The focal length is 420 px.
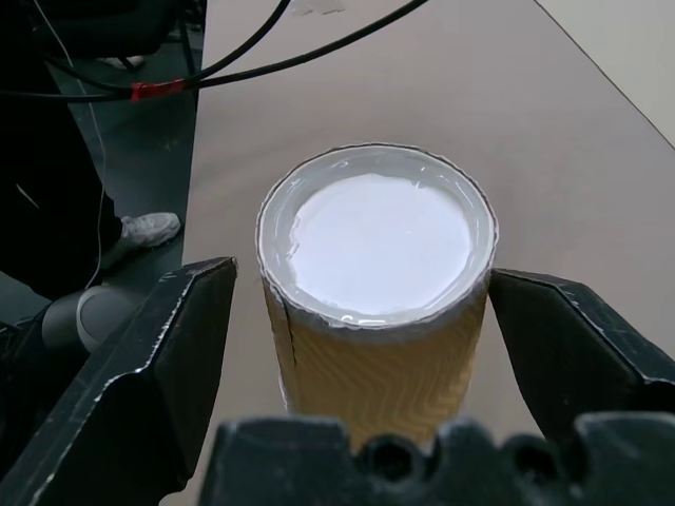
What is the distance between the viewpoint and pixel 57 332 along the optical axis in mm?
401

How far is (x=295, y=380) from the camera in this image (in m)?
0.101

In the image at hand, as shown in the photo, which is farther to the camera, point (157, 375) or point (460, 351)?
point (460, 351)

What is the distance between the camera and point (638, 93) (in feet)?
1.210

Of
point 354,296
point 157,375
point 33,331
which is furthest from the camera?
point 33,331

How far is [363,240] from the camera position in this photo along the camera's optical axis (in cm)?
9.6

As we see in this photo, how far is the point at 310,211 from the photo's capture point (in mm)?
100

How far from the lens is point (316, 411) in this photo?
9.8 centimetres

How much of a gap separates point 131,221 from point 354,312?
138.0 cm

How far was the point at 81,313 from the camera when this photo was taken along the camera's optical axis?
411 millimetres

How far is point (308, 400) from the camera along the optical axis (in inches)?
3.91

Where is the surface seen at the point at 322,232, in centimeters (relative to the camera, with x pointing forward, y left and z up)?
(9.7, 0.3, 0.4)

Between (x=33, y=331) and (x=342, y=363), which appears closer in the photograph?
(x=342, y=363)

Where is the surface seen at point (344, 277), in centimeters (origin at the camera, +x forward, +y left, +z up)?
(8.9, -0.2, -0.6)

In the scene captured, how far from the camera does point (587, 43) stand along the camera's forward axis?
1.390 ft

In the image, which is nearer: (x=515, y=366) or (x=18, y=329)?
(x=515, y=366)

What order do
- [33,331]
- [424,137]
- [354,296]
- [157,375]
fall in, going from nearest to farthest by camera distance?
1. [157,375]
2. [354,296]
3. [424,137]
4. [33,331]

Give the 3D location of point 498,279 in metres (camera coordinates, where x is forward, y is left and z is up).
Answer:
(0.102, -0.040, -0.007)

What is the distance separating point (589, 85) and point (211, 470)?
451 mm

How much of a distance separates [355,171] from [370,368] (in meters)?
0.048

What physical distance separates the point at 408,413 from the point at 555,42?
1.548 ft

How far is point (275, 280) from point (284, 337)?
0.015 metres

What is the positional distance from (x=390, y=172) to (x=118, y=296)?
41.5 cm
